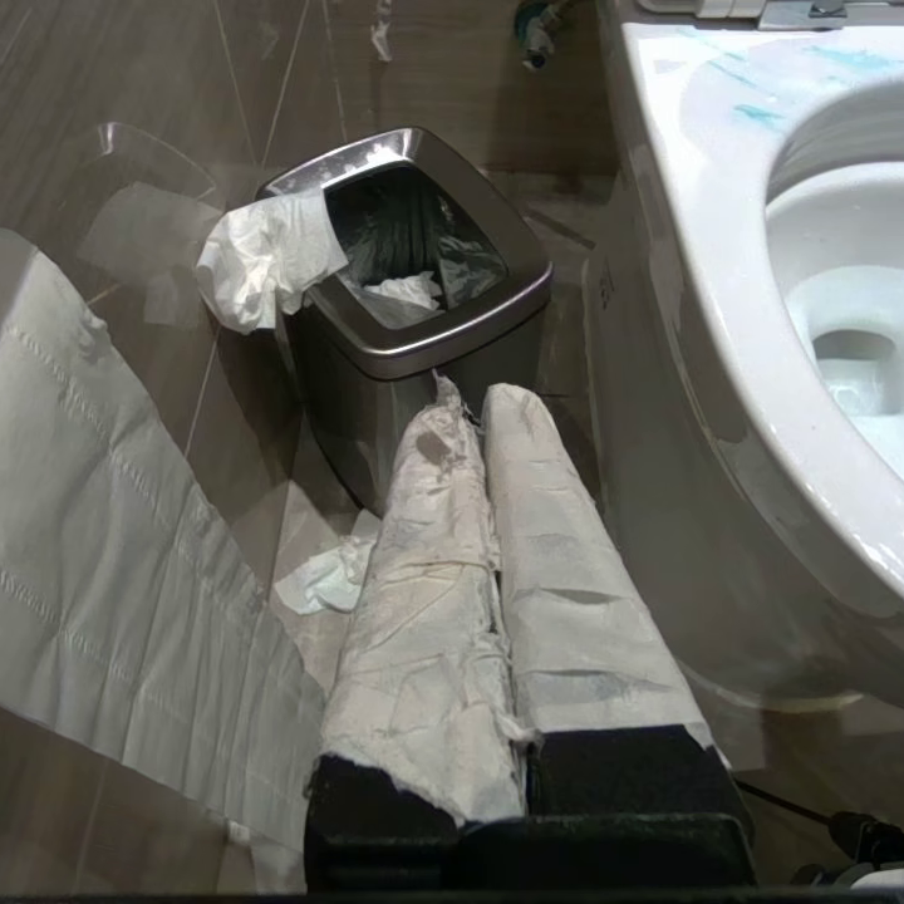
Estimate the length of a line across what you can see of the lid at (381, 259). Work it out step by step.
Physical size ≈ 18.3 cm
Edge pixels: (309, 291), (509, 204)
Size in pixels = sqrt((509 - 309)^2 + (291 - 204)^2) = 218 px
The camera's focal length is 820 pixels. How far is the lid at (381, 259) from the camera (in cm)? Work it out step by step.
Depth = focal length * physical size / size in pixels = 820 * 18.3 / 218 = 68.8 cm
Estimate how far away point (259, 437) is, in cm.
78.6
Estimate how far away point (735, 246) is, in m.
0.462
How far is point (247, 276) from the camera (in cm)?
62.2
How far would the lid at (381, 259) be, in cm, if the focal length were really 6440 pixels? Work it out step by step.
Depth = focal length * physical size / size in pixels = 6440 * 18.3 / 218 = 540.6 cm
